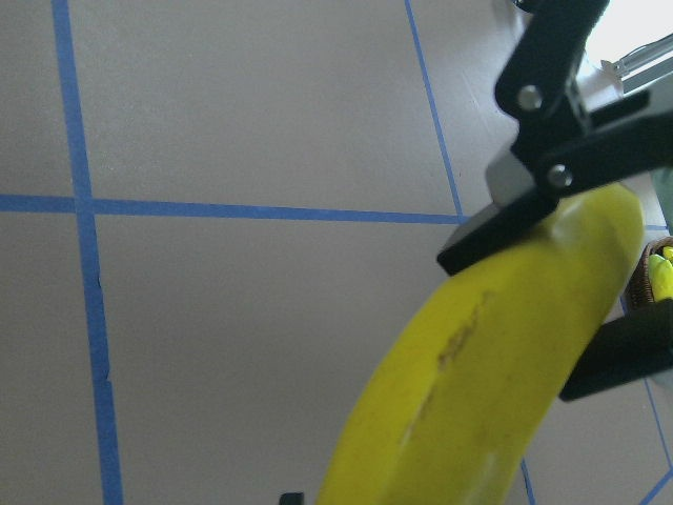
What's the distance to the banana near (473, 389) from the camera position?
1: 80 mm
2: 54 mm
3: 118 mm
-> 3: 118 mm
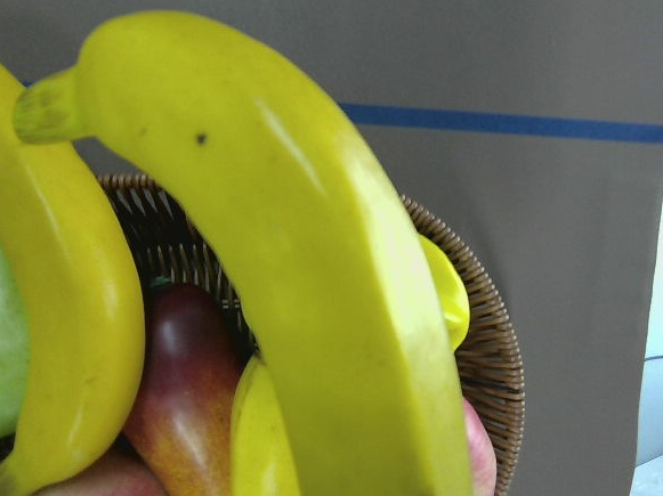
What's the distance to the wicker basket near (486, 342) from the camera position?
1: 144 mm
2: 856 mm
3: 472 mm
4: 261 mm
-> 4: 261 mm
